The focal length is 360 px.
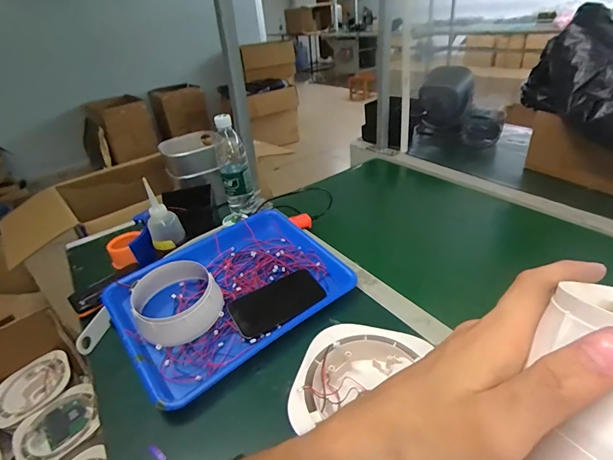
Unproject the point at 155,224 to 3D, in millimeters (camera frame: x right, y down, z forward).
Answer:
(-275, -11, 657)

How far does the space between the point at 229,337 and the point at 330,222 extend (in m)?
0.584

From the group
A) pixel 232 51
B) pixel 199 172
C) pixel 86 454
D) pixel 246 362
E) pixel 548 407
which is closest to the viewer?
pixel 548 407

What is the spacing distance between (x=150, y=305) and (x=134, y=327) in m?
0.044

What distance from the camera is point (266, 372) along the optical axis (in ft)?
1.562

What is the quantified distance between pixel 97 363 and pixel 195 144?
0.537 meters

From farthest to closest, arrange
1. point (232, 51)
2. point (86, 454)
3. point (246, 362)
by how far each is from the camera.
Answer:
point (232, 51)
point (86, 454)
point (246, 362)

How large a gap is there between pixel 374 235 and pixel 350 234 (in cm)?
8.1

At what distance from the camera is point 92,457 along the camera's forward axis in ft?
1.896

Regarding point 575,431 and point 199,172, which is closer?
point 575,431

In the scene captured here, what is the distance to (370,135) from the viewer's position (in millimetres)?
1163

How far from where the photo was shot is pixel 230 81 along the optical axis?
72.3cm

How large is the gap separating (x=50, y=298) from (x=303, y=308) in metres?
1.231

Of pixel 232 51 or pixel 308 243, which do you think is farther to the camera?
pixel 232 51

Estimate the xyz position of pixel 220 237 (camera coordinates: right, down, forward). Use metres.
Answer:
(-0.155, 0.013, 0.649)

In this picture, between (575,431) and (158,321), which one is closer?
(575,431)

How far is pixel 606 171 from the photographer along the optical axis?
2.283ft

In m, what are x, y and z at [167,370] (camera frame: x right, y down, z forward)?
(-0.187, 0.189, 0.486)

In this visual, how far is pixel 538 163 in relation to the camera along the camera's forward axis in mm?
837

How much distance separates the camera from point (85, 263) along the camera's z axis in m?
0.757

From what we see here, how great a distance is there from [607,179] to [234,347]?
2.503 ft

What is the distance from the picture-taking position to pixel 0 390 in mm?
710

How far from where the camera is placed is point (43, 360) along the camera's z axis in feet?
2.465
